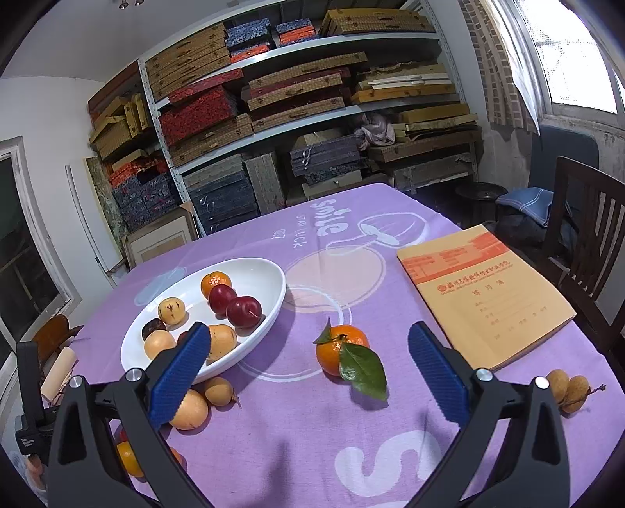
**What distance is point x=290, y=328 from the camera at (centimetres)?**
27.1

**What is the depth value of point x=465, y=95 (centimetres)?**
109.3

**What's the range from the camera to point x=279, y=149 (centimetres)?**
138.7

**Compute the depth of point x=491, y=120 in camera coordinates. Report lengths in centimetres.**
94.6

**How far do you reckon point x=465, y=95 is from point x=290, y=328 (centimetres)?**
181.9

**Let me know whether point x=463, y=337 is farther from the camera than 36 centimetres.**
no

